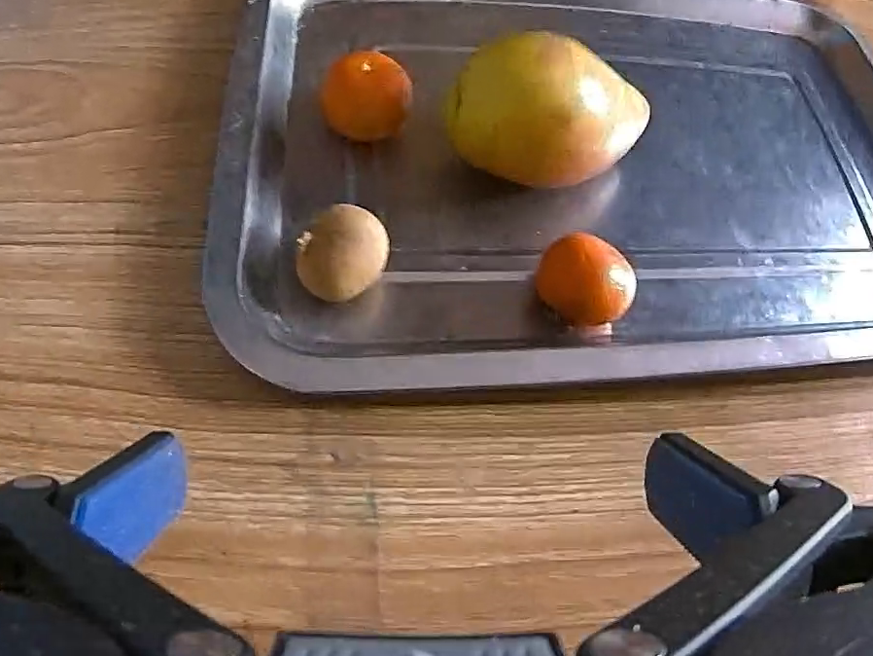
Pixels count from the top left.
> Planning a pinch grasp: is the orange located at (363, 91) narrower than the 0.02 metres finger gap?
No.
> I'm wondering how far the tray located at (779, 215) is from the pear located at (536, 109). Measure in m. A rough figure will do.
Approximately 0.12 metres.
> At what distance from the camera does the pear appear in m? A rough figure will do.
Approximately 0.22 metres.
